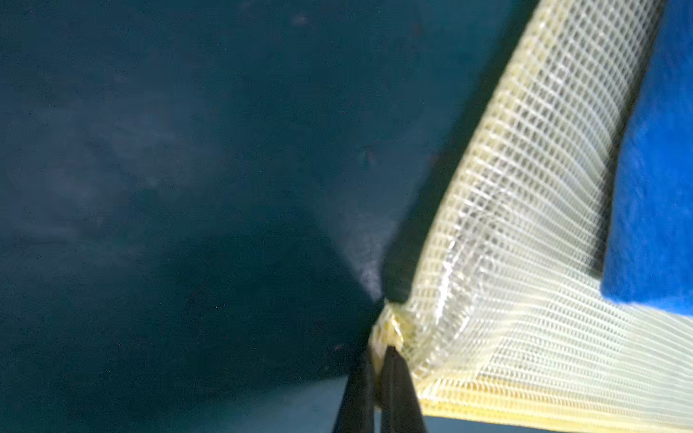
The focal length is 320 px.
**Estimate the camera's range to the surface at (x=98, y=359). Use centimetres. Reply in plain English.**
The distance from the camera to the surface at (x=98, y=359) is 8.0cm.

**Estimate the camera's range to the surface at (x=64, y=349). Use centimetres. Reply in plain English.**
The distance from the camera to the surface at (x=64, y=349) is 7.8cm.

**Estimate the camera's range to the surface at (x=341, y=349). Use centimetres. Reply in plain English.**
The distance from the camera to the surface at (x=341, y=349) is 9.6cm.

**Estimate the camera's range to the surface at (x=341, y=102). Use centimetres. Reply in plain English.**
The distance from the camera to the surface at (x=341, y=102) is 7.2cm.

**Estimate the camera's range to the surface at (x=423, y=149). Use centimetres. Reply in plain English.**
The distance from the camera to the surface at (x=423, y=149) is 8.1cm.

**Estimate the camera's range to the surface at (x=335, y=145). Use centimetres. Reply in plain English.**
The distance from the camera to the surface at (x=335, y=145) is 7.5cm.

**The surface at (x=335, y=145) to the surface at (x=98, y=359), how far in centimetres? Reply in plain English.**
The surface at (x=98, y=359) lies at a distance from the surface at (x=335, y=145) of about 6.9cm.

